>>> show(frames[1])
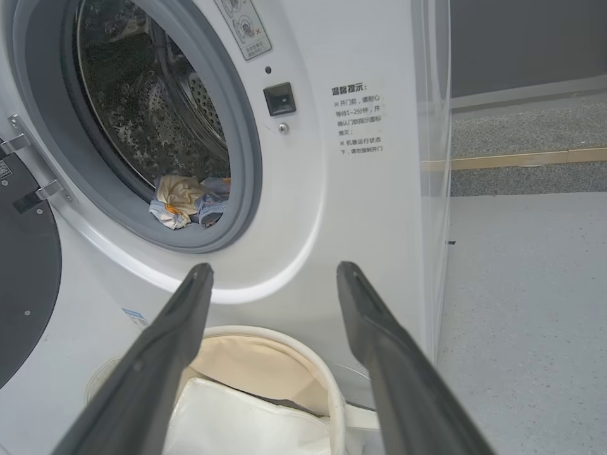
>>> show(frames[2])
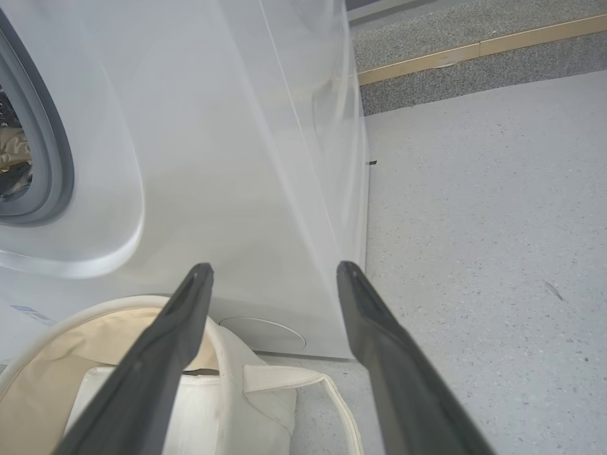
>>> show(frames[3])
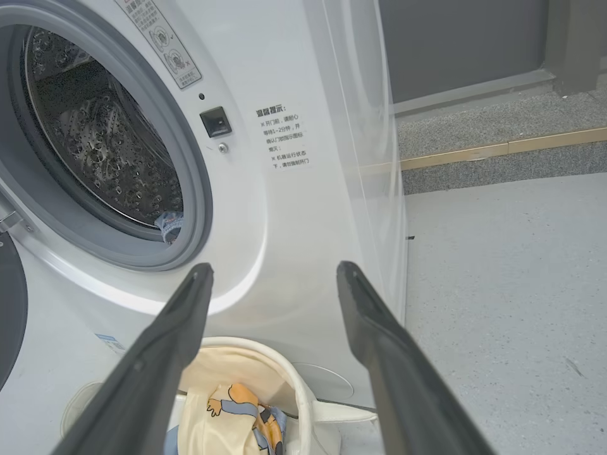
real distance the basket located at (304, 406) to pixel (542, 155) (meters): 0.879
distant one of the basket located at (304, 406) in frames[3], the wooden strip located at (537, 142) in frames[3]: wooden strip
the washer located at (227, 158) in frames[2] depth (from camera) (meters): 0.181
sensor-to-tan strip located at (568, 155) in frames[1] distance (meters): 0.781
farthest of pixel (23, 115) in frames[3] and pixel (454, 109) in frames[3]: pixel (454, 109) in frames[3]
